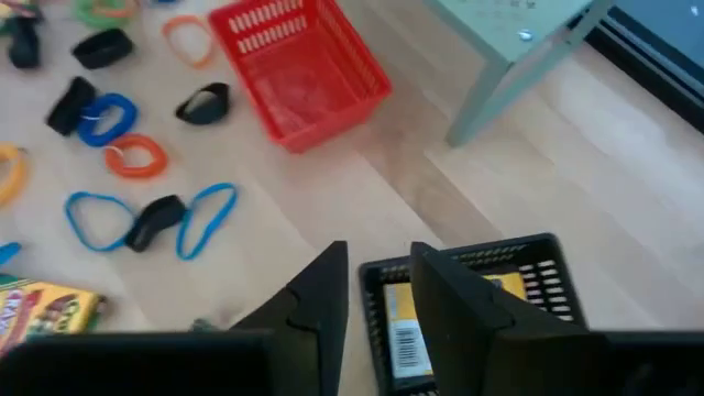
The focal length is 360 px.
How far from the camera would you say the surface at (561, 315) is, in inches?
10.7in.
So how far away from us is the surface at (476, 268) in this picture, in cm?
30.2cm.
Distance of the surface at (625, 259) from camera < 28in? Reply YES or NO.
YES.
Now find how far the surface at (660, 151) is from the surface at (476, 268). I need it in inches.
9.5in.
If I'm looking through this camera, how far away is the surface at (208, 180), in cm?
33.3cm.
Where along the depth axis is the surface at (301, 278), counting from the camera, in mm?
78mm.
